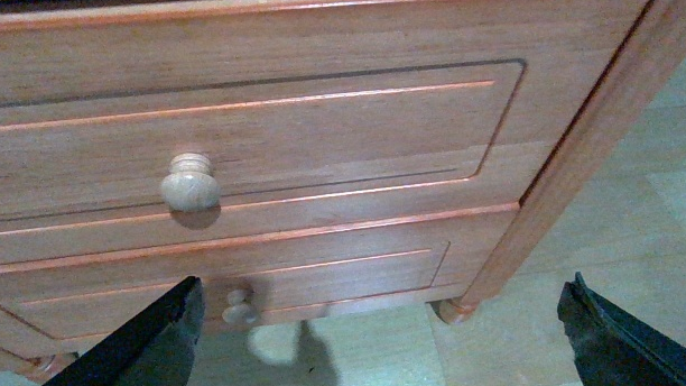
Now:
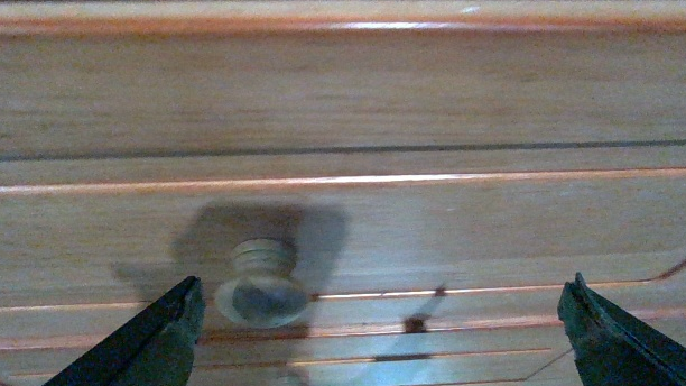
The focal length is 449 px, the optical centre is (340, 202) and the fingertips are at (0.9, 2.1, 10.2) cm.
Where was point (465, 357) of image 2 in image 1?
[368, 261]
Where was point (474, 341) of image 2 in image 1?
[366, 243]
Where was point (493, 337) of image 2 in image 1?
[379, 237]
